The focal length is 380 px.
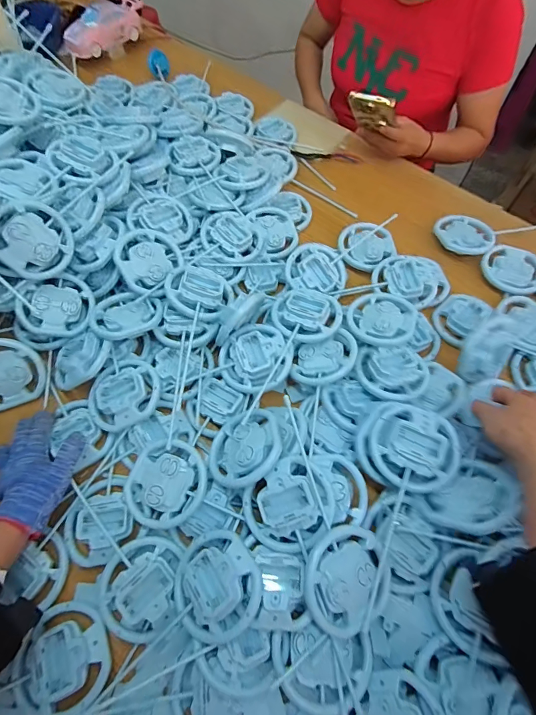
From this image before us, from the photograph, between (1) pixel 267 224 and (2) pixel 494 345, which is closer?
(2) pixel 494 345

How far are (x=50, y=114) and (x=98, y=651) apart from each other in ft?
2.730

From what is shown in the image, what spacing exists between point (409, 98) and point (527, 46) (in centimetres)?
88.9

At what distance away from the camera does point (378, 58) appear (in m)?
0.847

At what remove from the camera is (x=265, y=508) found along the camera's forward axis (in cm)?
43.6

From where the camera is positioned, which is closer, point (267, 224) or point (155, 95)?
point (267, 224)

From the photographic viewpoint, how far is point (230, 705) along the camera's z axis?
1.278 ft

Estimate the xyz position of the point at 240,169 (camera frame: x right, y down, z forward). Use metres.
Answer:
(-0.051, -0.345, 0.704)

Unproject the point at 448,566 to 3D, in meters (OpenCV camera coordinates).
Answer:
(0.205, 0.236, 0.435)

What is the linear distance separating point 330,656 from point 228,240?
22.76 inches

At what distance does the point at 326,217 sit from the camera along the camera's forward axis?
0.760 m

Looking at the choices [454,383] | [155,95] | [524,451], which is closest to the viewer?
[524,451]

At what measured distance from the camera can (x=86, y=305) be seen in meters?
0.597

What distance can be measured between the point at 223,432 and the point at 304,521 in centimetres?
15.8

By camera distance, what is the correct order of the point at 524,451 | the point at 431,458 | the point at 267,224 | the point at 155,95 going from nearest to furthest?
1. the point at 524,451
2. the point at 431,458
3. the point at 267,224
4. the point at 155,95

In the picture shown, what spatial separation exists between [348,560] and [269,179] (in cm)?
64.0

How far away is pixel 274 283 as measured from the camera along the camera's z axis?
0.652m

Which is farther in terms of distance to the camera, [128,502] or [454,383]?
[454,383]

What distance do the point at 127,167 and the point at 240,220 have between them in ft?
0.664

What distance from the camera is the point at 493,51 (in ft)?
2.586

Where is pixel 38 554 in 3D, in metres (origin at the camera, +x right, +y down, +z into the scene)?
(-0.275, 0.236, 0.460)

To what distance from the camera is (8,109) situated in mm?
625

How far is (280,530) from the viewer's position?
16.83 inches
